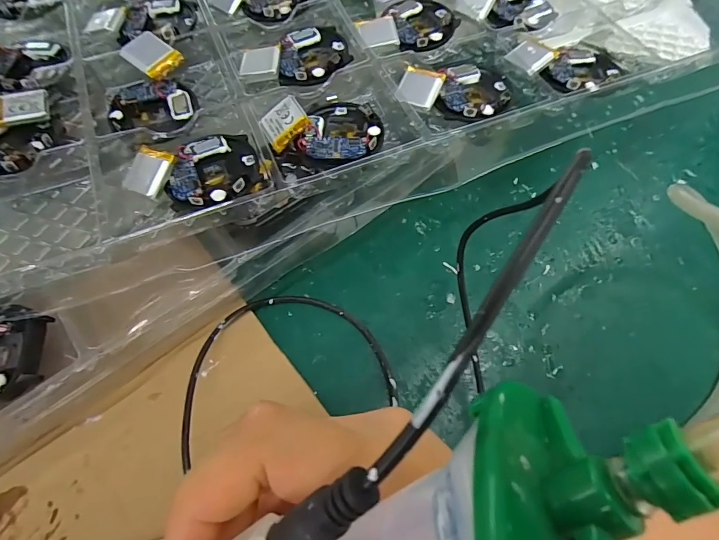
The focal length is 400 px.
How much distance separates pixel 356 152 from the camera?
0.185 meters

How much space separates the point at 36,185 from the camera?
186mm

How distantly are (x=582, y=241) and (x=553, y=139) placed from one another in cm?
7.5

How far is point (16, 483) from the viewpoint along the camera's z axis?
16.6 cm

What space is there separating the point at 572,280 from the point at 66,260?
0.244m

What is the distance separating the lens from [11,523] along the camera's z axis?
0.161 m

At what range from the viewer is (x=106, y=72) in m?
0.223

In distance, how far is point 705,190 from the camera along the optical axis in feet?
0.808

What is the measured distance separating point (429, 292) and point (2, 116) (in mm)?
225

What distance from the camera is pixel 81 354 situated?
155 mm

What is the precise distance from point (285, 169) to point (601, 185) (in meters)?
0.191

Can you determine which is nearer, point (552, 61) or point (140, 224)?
point (140, 224)

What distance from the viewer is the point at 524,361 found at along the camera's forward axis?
20.0cm

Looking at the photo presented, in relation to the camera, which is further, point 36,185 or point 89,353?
point 36,185

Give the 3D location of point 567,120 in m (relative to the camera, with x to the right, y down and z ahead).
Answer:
(0.140, -0.100, 0.270)

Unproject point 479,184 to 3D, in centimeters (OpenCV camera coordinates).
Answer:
(7.2, -5.2, 24.4)

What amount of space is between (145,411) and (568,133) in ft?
0.955

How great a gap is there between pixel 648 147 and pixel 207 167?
27.0 centimetres

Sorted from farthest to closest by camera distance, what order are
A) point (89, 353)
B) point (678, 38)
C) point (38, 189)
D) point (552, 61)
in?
point (678, 38) → point (552, 61) → point (38, 189) → point (89, 353)

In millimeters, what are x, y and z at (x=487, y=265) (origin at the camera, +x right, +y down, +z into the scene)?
(71, -2, 223)

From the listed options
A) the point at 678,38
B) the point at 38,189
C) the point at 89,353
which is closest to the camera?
the point at 89,353

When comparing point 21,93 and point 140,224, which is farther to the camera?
point 21,93

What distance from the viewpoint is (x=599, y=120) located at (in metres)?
0.269
